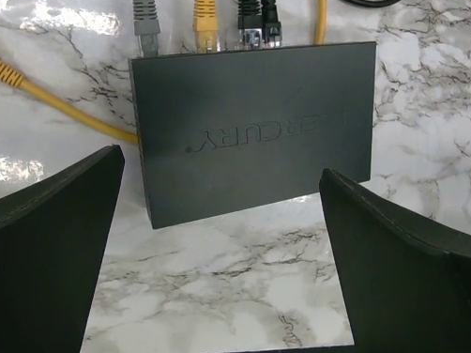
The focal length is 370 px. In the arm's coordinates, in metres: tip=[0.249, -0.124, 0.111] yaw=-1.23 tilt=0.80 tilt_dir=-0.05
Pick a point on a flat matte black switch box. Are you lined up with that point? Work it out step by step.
Flat matte black switch box: at (253, 130)
Where the gripper would land if lowered straight down: (179, 149)
Offset right in the image ≈ 0.046 m
Offset up in the image ≈ 0.009 m
Image right, in the arm's axes = (cos(yaw), sin(yaw)) = (cos(-1.23), sin(-1.23)) = (0.334, -0.942)
Image up, in the arm's axes = (-sin(yaw), cos(yaw)) = (0.942, 0.334)
Move = offset right × image right + offset up × image up = 0.046 × (0.334, -0.942) + 0.009 × (0.942, 0.334) = (0.024, -0.040) m
New position = tip + move = (0.249, -0.124) + (0.024, -0.040) = (0.273, -0.164) m
Length of the move = √(0.024² + (-0.040)²) = 0.047 m
Lined up (within 0.02 m)? 0.047 ≥ 0.02, so no
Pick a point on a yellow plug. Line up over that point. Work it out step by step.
Yellow plug: at (204, 10)
Where the gripper would land if lowered straight down: (179, 149)
Offset right in the image ≈ 0.016 m
Offset up in the image ≈ 0.078 m
Image right, in the arm's axes = (cos(yaw), sin(yaw)) = (cos(-1.23), sin(-1.23)) = (0.334, -0.942)
Image up, in the arm's axes = (-sin(yaw), cos(yaw)) = (0.942, 0.334)
Move = offset right × image right + offset up × image up = 0.016 × (0.334, -0.942) + 0.078 × (0.942, 0.334) = (0.079, 0.011) m
New position = tip + move = (0.249, -0.124) + (0.079, 0.011) = (0.328, -0.113) m
Length of the move = √(0.079² + 0.011²) = 0.080 m
Lined up before the move (within 0.02 m)? 0.080 ≥ 0.02, so no
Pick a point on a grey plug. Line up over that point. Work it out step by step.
Grey plug: at (146, 15)
Where the gripper would land if lowered straight down: (179, 149)
Offset right in the image ≈ -0.015 m
Offset up in the image ≈ 0.074 m
Image right, in the arm's axes = (cos(yaw), sin(yaw)) = (cos(-1.23), sin(-1.23)) = (0.334, -0.942)
Image up, in the arm's axes = (-sin(yaw), cos(yaw)) = (0.942, 0.334)
Move = offset right × image right + offset up × image up = -0.015 × (0.334, -0.942) + 0.074 × (0.942, 0.334) = (0.065, 0.039) m
New position = tip + move = (0.249, -0.124) + (0.065, 0.039) = (0.314, -0.085) m
Length of the move = √(0.065² + 0.039²) = 0.076 m
Lined up before the move (within 0.02 m)? 0.076 ≥ 0.02, so no
